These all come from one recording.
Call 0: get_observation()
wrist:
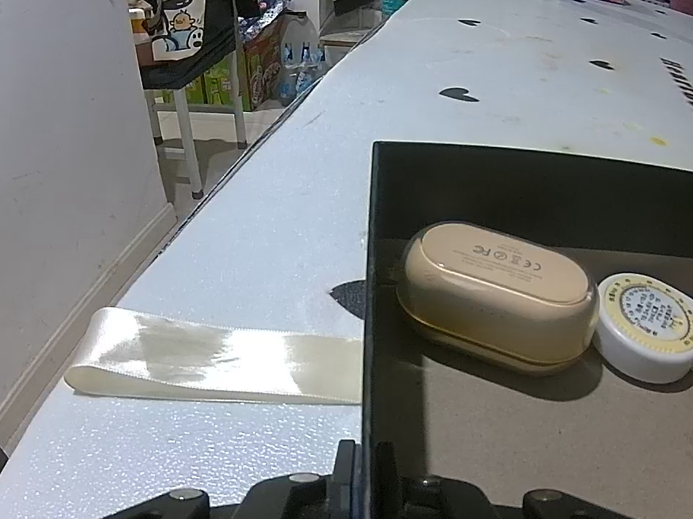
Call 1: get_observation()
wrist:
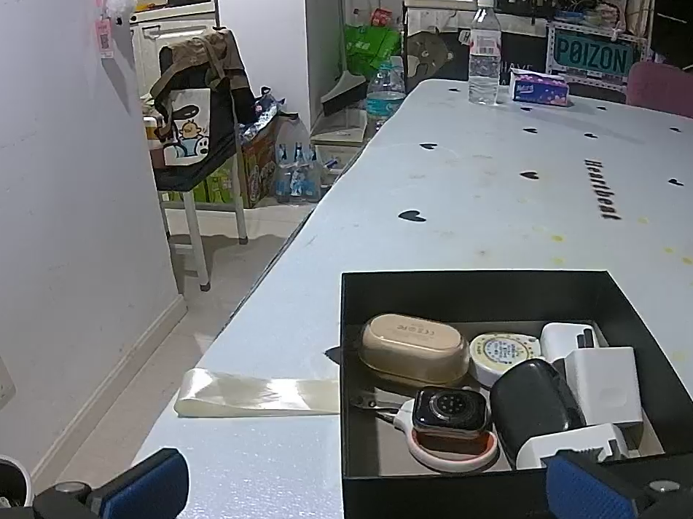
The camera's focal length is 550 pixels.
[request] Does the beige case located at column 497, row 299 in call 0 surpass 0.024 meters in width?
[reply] Yes.
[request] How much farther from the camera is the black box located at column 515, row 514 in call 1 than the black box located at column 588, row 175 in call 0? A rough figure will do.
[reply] 0.06 meters.
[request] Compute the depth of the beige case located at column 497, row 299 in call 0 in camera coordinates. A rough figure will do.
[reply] About 0.18 meters.
